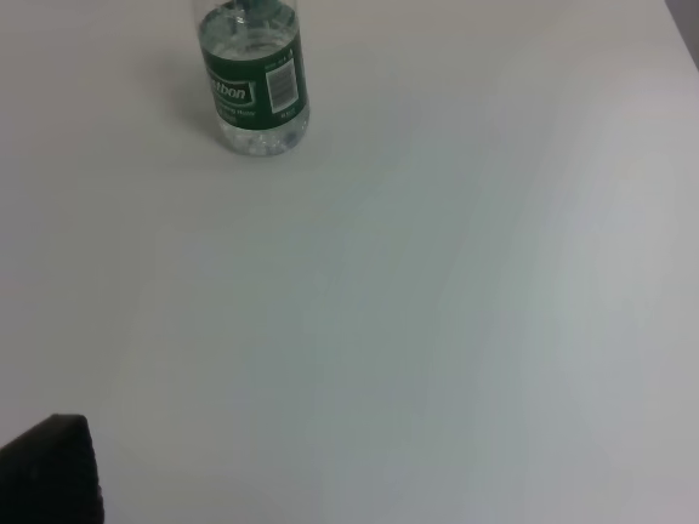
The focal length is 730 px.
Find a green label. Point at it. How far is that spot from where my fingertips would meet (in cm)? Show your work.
Where the fingertips would meet: at (413, 483), depth: about 12.0 cm
Green label: at (260, 94), depth: about 45.0 cm
Ahead = object depth - fingertip depth = 45.0 - 12.0 = 33.0 cm
Right of the fingertips: about -8.1 cm
Down from the fingertips: about -15.4 cm
Straight-line distance = sqrt(ahead^2 + right^2 + down^2) = sqrt(33.0^2 + (-8.1)^2 + (-15.4)^2) = 37.3 cm
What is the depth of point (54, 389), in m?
0.376
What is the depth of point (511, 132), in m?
0.497
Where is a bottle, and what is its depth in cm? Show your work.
Position in the image: (249, 36)
Edge pixels: (209, 80), (303, 68)
Size in the image = sqrt((303 - 209)^2 + (80 - 68)^2) = 95 px
Physical size: about 5.8 cm
Distance = focal length * physical size / size in the image = 730 * 5.8 / 95 = 44.6 cm
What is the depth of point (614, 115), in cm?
51.0
